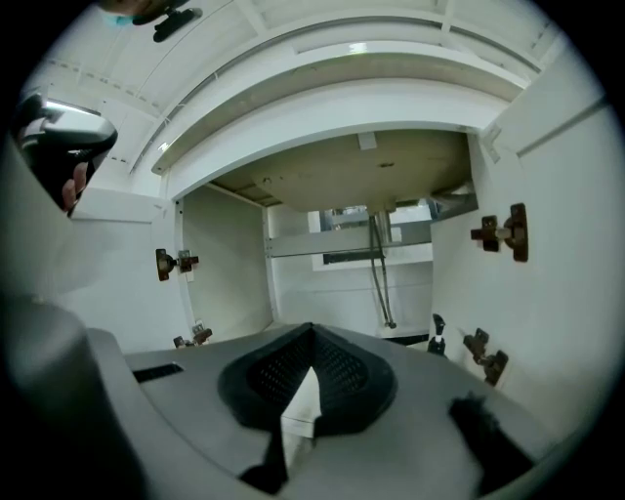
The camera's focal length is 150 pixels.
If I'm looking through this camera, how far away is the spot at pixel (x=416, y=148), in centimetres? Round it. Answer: Approximately 17cm.
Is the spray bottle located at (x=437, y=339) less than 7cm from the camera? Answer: Nope.
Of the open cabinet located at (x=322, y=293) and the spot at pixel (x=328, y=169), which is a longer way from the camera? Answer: The open cabinet located at (x=322, y=293).
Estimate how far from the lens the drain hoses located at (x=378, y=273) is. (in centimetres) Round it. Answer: Approximately 53cm.
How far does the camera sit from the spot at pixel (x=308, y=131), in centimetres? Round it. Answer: Approximately 14cm.
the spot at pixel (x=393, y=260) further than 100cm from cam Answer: Nope.
